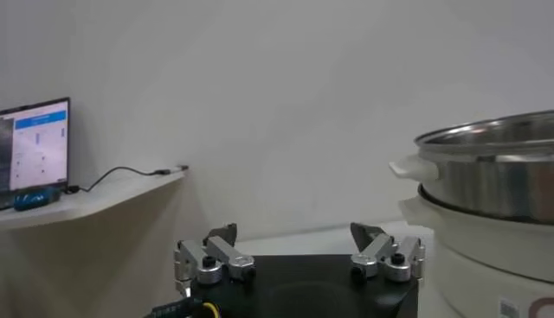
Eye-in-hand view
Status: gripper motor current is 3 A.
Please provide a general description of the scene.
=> The view shows a gripper with two metallic jaws at the bottom edge, facing a plain, light-coloured wall. On the right stands a white appliance with a metal section and a pale handle. On the left, part of a screen and a dark cable are visible on a white shelf.
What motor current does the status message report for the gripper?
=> 3 A.
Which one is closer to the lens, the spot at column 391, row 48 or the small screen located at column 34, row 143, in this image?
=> The spot at column 391, row 48
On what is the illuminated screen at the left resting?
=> On a white shelf.
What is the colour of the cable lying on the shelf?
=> Black.
